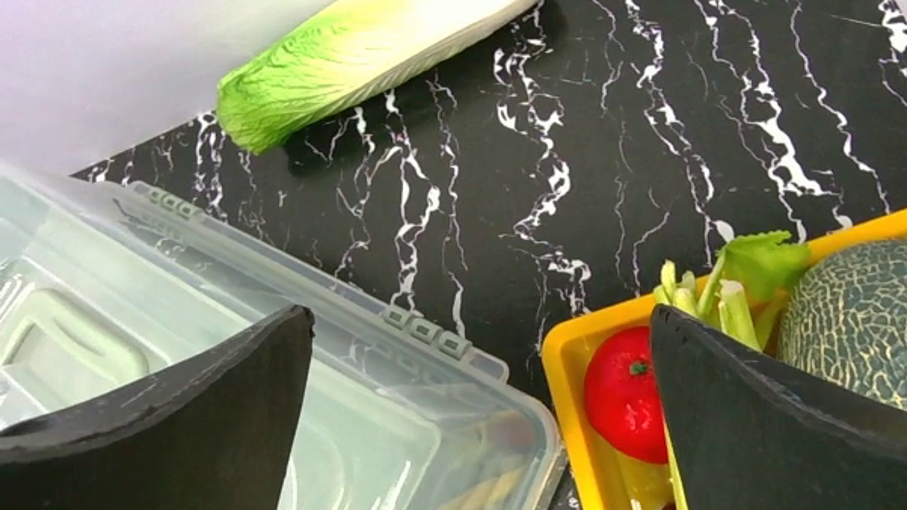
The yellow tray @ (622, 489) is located 25 centimetres from the end effector's fingertips.
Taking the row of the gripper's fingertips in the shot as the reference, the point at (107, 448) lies below it.
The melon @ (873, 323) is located 19 centimetres from the end effector's fingertips.
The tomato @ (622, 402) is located 20 centimetres from the end effector's fingertips.
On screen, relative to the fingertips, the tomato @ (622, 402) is lower.
